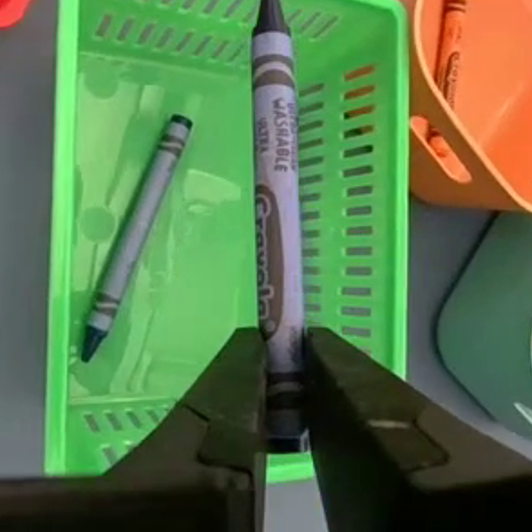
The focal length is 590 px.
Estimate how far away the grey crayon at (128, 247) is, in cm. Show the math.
Physical size: about 9.1 cm
Endpoints: (83, 358), (183, 116)
Size in the image = sqrt((183 - 83)^2 + (358 - 116)^2) = 262 px
Depth = focal length * physical size / size in the image = 590 * 9.1 / 262 = 20.5 cm
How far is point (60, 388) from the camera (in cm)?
14.3
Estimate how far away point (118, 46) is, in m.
0.199
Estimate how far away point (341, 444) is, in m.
0.079
